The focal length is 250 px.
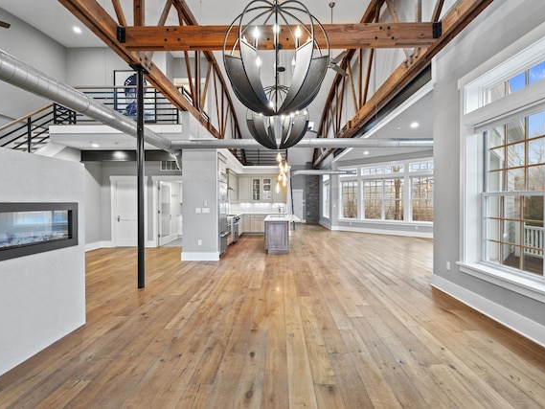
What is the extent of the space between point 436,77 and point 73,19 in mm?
8262

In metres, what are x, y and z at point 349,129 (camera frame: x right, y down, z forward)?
(2.12, -2.06, 6.80)

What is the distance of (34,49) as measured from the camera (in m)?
6.56

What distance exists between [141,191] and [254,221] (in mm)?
6478

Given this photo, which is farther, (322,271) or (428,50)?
(322,271)

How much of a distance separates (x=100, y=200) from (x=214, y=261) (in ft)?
13.9

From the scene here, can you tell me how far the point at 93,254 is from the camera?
21.5ft

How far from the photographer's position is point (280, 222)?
6.47 meters

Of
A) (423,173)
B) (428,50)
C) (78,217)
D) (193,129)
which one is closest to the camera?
(78,217)

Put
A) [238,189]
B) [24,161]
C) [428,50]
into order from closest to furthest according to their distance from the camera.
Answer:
[24,161], [428,50], [238,189]

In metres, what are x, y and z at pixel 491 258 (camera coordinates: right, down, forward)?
(2.71, 0.66, 2.99)

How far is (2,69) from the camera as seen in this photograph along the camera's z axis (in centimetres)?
219

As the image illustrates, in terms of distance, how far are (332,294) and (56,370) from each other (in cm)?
299

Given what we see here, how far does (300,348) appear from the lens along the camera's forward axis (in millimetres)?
2236

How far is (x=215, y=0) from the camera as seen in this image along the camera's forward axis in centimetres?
452

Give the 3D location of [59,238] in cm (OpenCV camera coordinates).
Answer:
(-215, 34, 258)

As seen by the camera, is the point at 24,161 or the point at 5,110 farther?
the point at 5,110

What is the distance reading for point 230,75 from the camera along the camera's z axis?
168 cm

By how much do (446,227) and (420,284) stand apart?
3.37 ft

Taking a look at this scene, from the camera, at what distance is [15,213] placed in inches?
86.8

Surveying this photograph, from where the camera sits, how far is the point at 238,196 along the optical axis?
10879 millimetres

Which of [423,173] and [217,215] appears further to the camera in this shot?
[423,173]

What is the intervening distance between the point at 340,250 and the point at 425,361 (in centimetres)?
477
